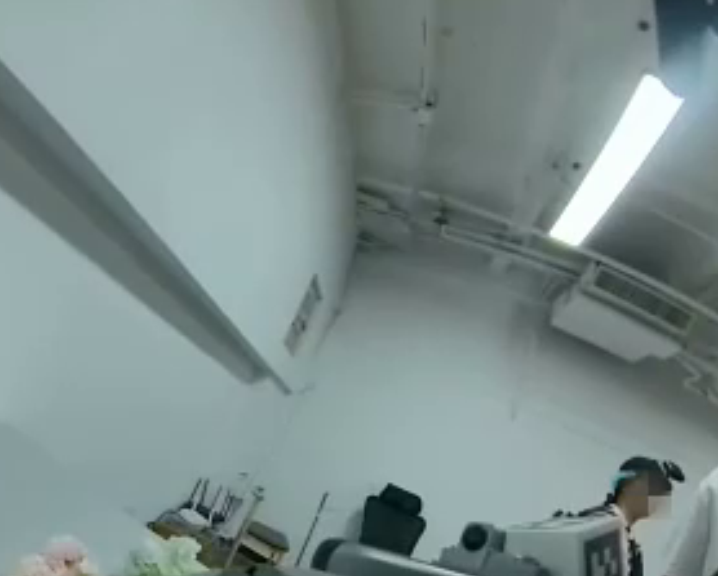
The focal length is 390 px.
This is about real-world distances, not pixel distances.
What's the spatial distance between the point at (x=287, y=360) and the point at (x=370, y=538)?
145.0 centimetres

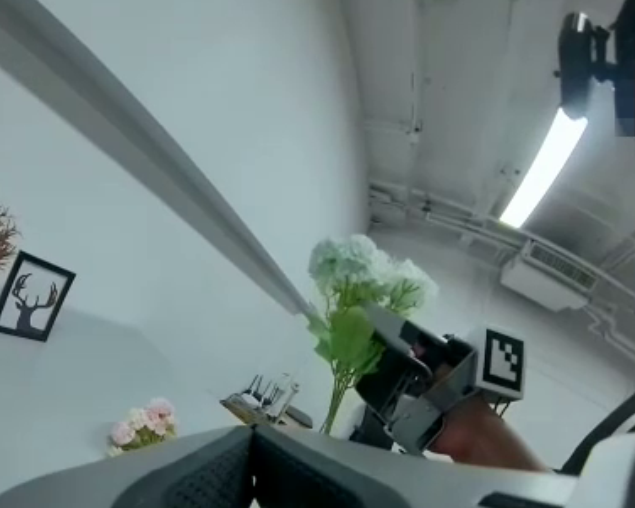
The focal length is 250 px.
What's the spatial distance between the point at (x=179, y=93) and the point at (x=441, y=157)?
247.6 centimetres

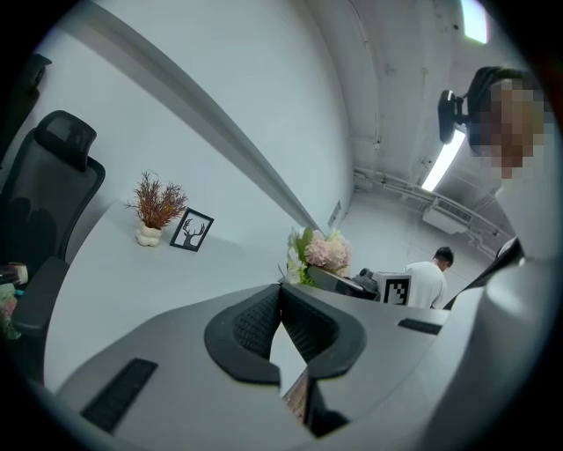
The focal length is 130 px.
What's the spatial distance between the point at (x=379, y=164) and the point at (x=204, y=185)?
304.0 centimetres

